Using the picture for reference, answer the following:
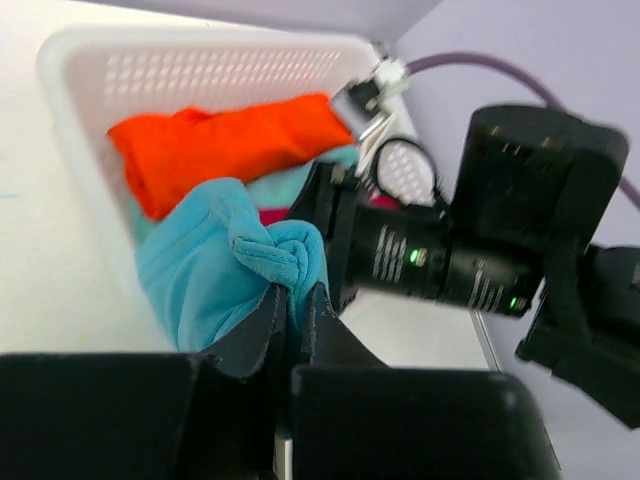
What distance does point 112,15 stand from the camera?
0.381 metres

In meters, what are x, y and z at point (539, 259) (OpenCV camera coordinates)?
(0.120, 0.009, 0.212)

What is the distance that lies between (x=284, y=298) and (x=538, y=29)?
1.983ft

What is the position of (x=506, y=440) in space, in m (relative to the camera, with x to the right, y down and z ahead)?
(0.014, 0.015, 0.030)

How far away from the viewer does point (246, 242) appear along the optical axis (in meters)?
0.138

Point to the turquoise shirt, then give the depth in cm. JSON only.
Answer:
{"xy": [195, 270], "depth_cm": 15.8}

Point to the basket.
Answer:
(79,110)

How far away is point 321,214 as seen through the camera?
241 mm

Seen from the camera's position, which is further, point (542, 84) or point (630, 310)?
point (542, 84)

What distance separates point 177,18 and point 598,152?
43.7 centimetres

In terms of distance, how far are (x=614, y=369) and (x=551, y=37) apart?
1.696 feet

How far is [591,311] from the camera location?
18.6cm

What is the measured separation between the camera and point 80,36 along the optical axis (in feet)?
0.877

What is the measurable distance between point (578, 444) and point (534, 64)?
1.994 feet

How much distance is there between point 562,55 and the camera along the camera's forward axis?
0.521 meters

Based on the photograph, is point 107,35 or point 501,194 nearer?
point 501,194

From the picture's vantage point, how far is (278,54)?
0.384 metres

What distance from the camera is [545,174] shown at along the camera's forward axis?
0.175 m
